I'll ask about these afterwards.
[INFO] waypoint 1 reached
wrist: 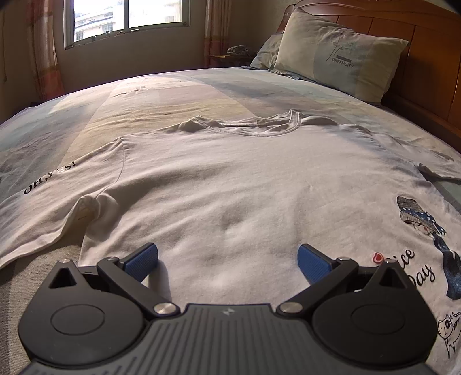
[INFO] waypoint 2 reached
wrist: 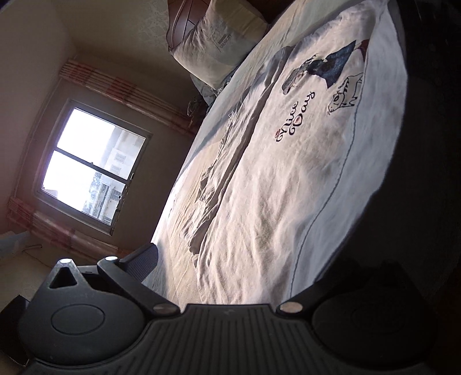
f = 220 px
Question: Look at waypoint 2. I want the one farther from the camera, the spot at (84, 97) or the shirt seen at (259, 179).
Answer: spot at (84, 97)

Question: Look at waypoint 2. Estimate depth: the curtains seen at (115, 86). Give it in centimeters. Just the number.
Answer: 215.8

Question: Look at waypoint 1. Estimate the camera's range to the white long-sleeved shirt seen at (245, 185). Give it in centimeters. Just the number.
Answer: 21.7

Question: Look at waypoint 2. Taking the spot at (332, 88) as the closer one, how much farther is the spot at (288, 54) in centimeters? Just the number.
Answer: 16.2

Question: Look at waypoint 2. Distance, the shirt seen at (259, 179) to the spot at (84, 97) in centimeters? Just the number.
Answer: 300.5

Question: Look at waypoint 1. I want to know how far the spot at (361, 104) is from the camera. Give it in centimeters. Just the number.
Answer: 60.9

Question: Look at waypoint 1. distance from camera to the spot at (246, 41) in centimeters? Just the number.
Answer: 200.8

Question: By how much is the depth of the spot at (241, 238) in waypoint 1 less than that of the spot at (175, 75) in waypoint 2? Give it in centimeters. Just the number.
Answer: 197.6

